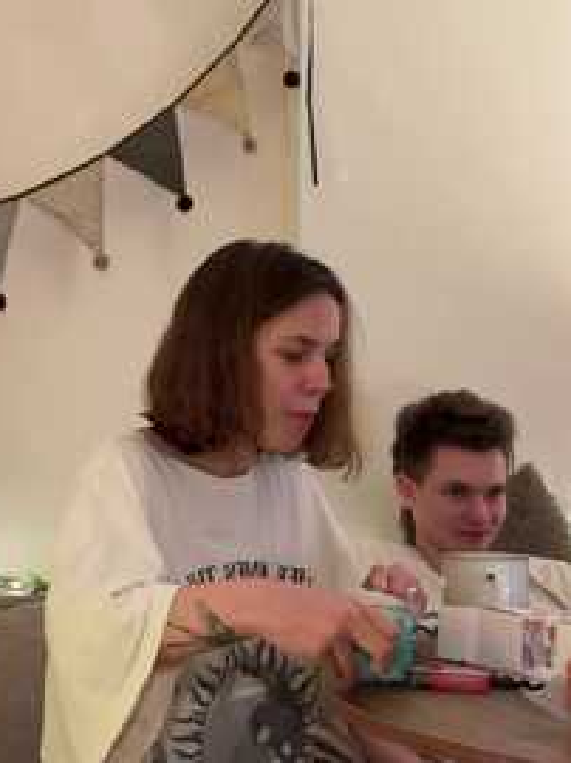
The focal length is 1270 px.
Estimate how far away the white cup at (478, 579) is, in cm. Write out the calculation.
Edges: (440, 575), (528, 581)
Actual size ≈ 8.7 cm
Size in pixels = √((528 − 440)² + (581 − 575)²) = 88 px
Distance = focal length × actual size / size in pixels = 1270 × 8.7 / 88 = 125.6 cm
